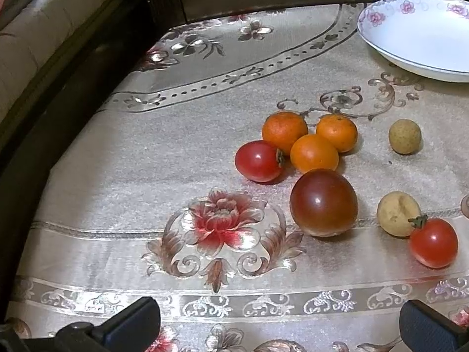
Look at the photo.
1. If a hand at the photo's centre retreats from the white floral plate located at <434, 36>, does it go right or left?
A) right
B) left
B)
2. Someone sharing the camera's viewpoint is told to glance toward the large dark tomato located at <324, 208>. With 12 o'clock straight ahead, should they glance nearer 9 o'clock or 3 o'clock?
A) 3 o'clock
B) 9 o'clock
A)
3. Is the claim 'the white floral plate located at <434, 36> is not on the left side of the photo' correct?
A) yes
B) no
A)
